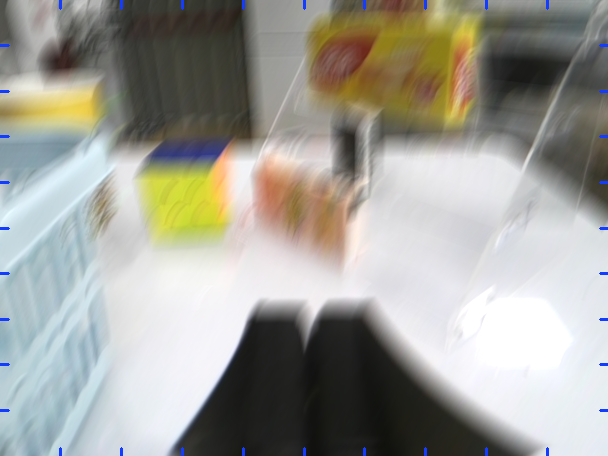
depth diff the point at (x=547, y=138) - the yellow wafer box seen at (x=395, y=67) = -8.6 centimeters.
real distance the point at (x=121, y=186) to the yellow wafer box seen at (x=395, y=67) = 47.3 centimeters.
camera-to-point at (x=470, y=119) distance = 47.0 centimeters.
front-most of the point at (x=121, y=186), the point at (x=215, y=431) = The point at (x=215, y=431).
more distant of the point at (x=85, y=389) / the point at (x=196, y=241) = The point at (x=196, y=241).
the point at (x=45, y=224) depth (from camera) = 21.4 centimeters.
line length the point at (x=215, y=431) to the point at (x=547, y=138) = 39.7 centimeters.
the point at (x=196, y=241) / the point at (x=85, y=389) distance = 26.7 centimeters.
